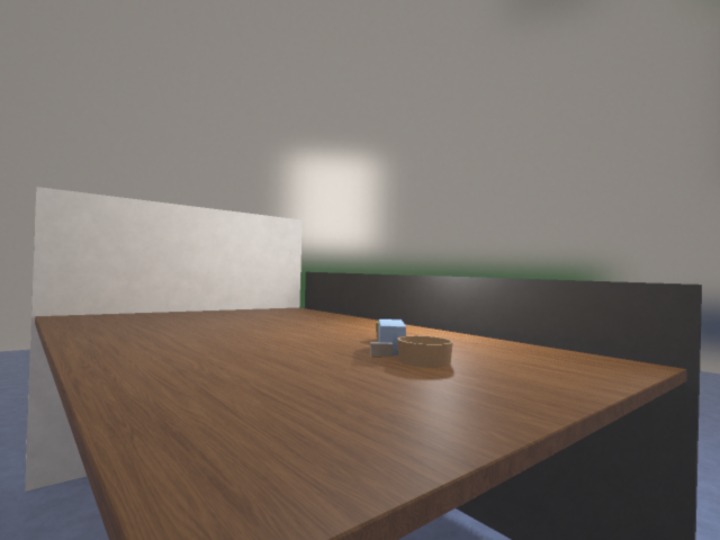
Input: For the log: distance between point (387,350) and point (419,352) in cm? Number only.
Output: 11.7
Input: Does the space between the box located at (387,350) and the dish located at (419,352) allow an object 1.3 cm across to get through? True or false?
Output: true
